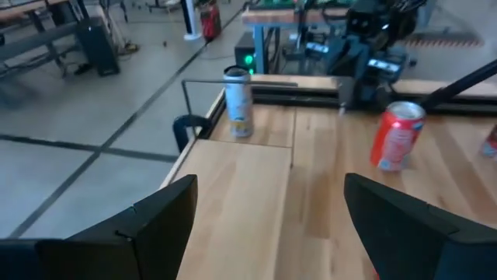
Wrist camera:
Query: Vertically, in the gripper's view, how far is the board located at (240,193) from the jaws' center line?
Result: down 16.4 cm
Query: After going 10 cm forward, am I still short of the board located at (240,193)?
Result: yes
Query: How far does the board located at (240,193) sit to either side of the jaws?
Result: left 2.6 cm
